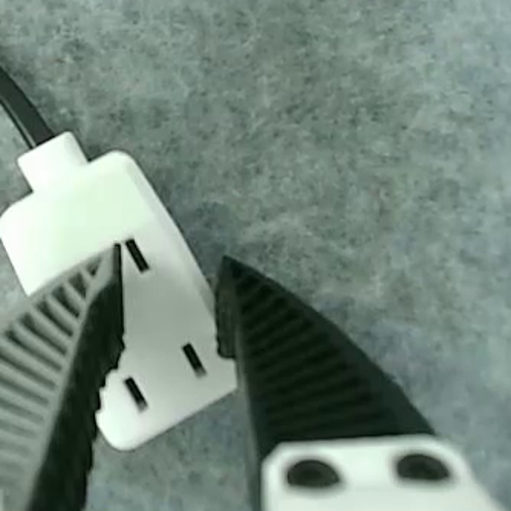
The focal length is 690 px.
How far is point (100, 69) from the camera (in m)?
0.139
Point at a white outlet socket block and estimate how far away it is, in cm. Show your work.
Location: (91, 216)
Opposite edges: (40, 147), (187, 417)
Span in the image = √((187 − 40)² + (417 − 147)²) = 307 px
Actual span ≈ 5.7 cm
Distance = focal length × actual span ÷ span in the image = 690 × 5.7 ÷ 307 = 12.8 cm
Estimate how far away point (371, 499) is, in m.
0.069
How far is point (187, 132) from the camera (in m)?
0.142
